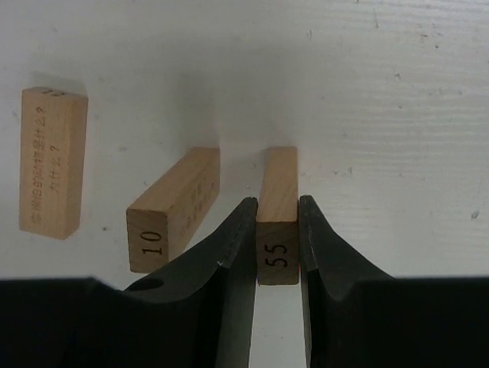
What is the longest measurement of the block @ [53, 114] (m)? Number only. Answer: 0.076
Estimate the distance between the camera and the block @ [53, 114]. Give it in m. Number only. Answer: 0.189
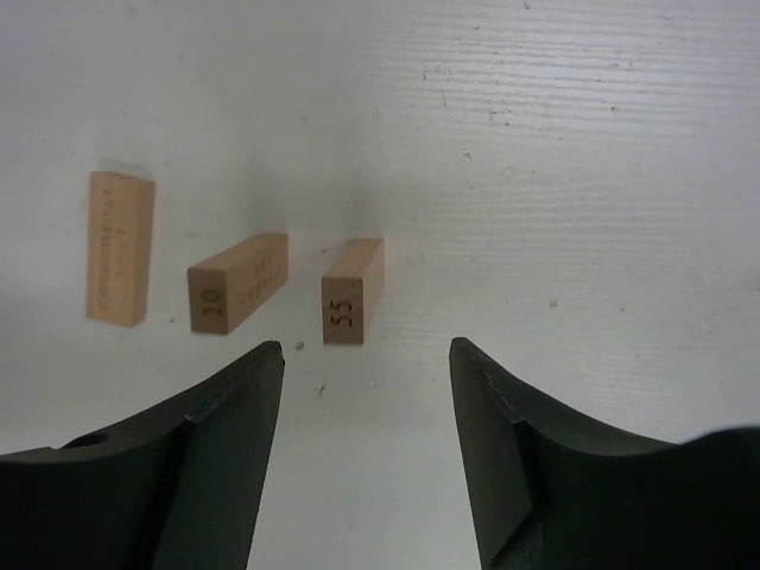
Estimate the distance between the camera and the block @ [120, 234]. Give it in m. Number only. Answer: 0.223
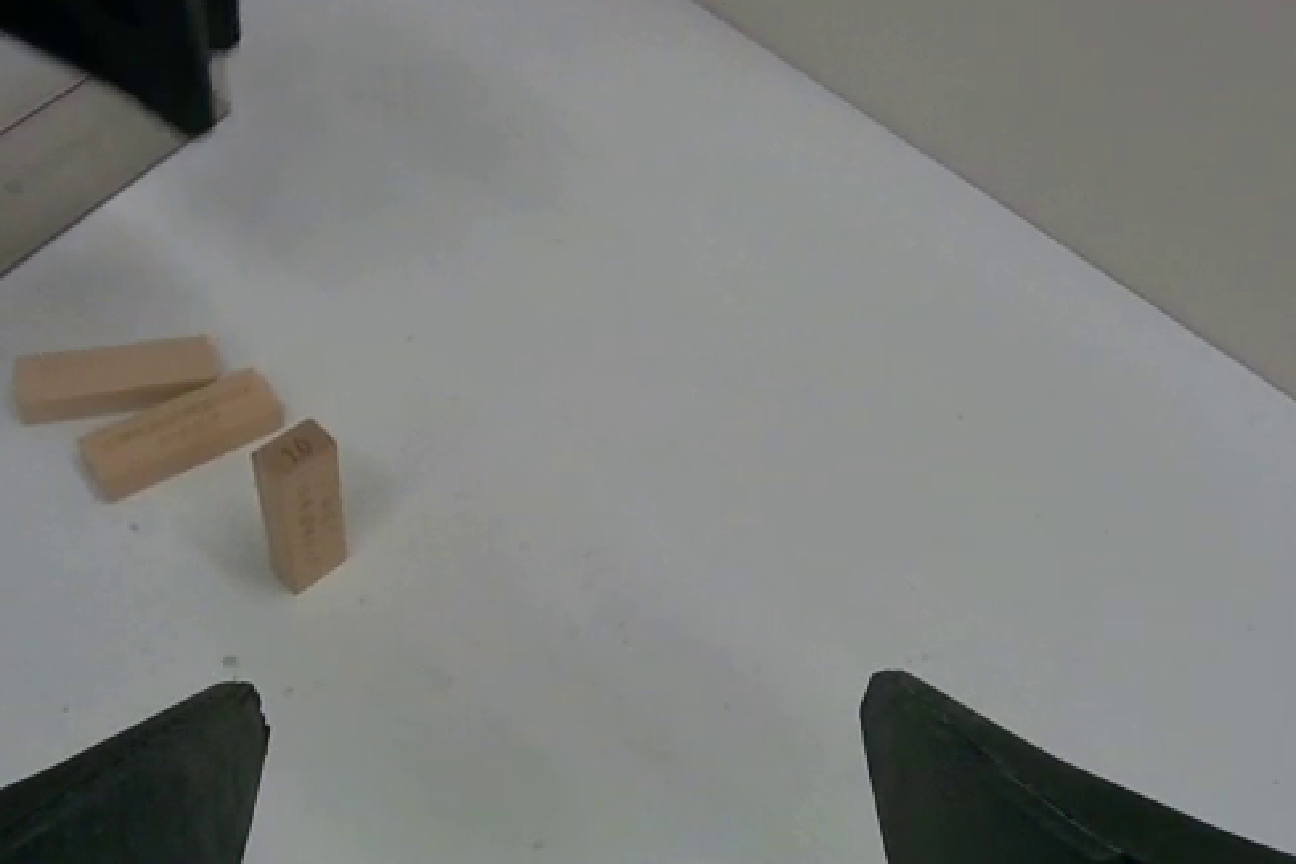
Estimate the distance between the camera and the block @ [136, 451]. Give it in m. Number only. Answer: 0.401
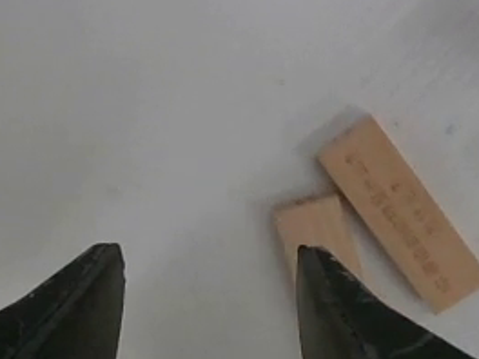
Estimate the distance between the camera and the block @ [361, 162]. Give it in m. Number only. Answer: 0.254
